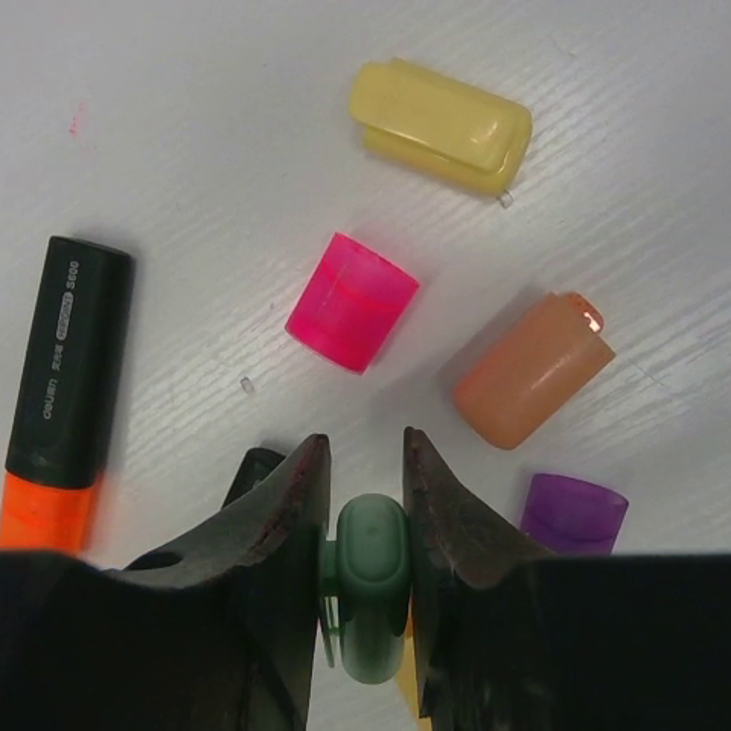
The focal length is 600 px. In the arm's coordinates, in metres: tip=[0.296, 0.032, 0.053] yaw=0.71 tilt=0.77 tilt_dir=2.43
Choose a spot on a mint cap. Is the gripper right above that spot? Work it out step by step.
Mint cap: at (372, 571)
Going straight down, the gripper lands at: (384, 422)
Error right in the picture ≈ 0.008 m
Error up in the picture ≈ -0.012 m
Picture right, in the arm's axes = (cos(yaw), sin(yaw)) = (cos(0.71), sin(0.71)) = (0.758, 0.652)
Picture up, in the arm's axes = (-sin(yaw), cos(yaw)) = (-0.652, 0.758)
Move = error right × picture right + error up × picture up = 0.008 × (0.758, 0.652) + (-0.012) × (-0.652, 0.758) = (0.014, -0.004) m
Goal = tip + move = (0.296, 0.032) + (0.014, -0.004) = (0.310, 0.028) m
Distance to move = √(0.014² + (-0.004)²) = 0.015 m
Lined up (within 0.02 m)? 0.015 < 0.02, so yes
